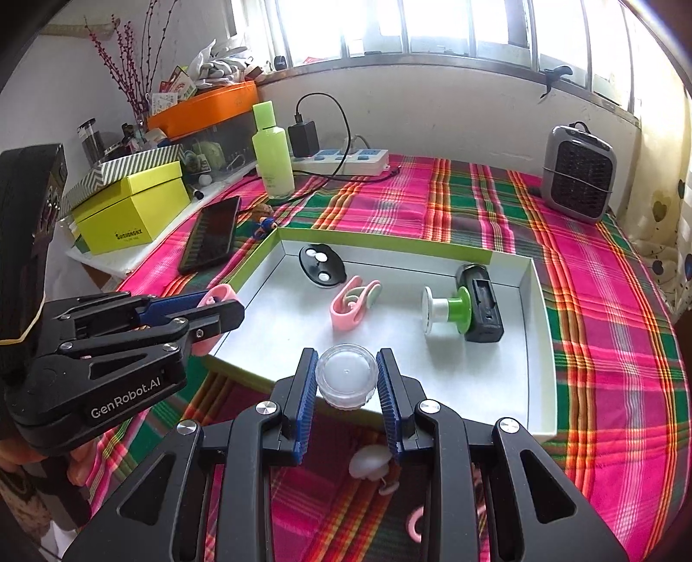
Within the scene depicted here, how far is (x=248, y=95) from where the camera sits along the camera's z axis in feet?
1.516

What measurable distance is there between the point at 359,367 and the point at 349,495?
0.278 feet

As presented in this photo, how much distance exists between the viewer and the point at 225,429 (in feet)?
0.232

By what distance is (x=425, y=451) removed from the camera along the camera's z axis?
0.064 m

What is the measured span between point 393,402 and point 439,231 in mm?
237

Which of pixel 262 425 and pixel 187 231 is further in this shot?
pixel 187 231

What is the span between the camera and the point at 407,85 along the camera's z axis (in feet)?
1.396

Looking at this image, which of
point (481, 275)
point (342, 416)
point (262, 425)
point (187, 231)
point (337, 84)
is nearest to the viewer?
point (262, 425)

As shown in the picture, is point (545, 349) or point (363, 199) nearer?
point (545, 349)

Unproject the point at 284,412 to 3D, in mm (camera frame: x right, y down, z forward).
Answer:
(-19, 39, 77)

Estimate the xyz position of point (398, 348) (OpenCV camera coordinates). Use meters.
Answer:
(0.039, 0.041, 0.184)

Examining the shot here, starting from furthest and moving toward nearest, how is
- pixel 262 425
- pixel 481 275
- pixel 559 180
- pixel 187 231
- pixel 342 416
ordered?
pixel 187 231, pixel 559 180, pixel 481 275, pixel 342 416, pixel 262 425

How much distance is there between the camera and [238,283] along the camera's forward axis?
0.214 m

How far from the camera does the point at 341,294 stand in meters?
0.203

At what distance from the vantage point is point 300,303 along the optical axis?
8.91 inches

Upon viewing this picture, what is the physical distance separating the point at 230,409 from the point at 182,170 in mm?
616

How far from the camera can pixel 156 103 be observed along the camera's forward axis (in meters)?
0.390

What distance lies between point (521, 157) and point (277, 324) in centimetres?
58.3

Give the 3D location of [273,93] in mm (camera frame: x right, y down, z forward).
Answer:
(-175, -493, 516)

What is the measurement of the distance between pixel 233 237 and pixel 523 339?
33.4cm

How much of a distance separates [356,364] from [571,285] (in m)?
0.241

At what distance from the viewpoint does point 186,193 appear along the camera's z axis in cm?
45.8

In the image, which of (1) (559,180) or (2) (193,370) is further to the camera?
(1) (559,180)
